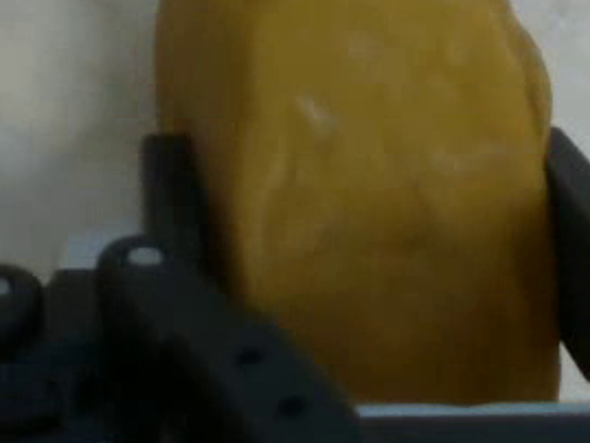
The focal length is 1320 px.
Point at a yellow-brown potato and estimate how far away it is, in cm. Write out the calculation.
Location: (354, 80)
Opposite edges: (199, 156), (545, 144)
Size in pixels = sqrt((545 - 199)^2 + (156 - 144)^2) = 346 px
True size: about 4.5 cm
Depth = focal length * true size / size in pixels = 1320 * 4.5 / 346 = 17.2 cm
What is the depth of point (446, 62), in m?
0.17
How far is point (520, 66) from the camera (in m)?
0.18
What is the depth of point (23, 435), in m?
0.14
